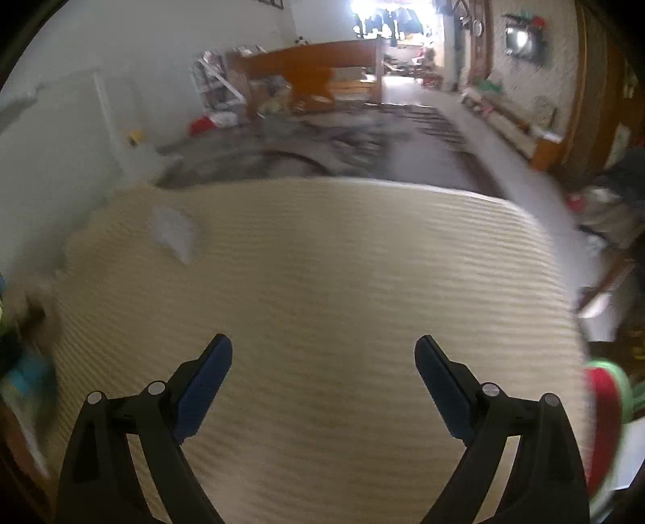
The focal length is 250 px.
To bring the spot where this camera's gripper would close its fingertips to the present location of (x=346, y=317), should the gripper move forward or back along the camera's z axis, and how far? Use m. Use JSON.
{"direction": "forward", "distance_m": 0.063}

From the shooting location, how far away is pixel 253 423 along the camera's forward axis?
14.9 cm

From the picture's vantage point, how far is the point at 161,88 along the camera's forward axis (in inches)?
22.60

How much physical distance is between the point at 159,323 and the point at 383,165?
13.42 inches

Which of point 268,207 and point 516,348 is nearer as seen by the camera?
point 516,348

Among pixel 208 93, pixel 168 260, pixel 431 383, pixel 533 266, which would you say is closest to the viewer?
pixel 431 383

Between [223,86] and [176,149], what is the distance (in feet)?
1.637

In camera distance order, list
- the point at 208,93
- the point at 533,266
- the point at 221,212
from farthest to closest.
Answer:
the point at 208,93, the point at 221,212, the point at 533,266

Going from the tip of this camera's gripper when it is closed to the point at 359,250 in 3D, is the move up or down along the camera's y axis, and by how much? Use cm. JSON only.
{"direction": "up", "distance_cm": 5.7}

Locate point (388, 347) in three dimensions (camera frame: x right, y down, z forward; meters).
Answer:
(0.048, 0.055, 0.172)

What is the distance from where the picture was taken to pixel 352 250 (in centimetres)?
23.1

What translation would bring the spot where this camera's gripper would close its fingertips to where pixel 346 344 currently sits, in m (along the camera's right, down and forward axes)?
(0.016, 0.017, 0.049)

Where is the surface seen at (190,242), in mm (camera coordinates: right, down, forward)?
(-166, -38, 277)

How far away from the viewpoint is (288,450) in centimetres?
13.6

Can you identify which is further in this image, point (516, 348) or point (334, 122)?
point (334, 122)

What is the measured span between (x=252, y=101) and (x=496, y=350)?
76.6cm

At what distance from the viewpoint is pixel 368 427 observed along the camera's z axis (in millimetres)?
139

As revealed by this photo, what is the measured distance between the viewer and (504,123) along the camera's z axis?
5.758 ft

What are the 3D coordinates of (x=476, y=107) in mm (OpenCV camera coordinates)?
(2042, -2197, 2264)

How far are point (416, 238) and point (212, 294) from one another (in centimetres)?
20.6

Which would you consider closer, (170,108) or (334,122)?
(334,122)

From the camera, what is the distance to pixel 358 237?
24.1 centimetres

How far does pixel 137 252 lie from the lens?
28.8 centimetres

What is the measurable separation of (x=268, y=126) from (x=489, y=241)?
516 millimetres

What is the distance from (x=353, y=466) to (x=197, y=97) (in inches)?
49.50

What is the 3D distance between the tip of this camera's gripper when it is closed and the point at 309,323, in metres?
0.065

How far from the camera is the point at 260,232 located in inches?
10.45
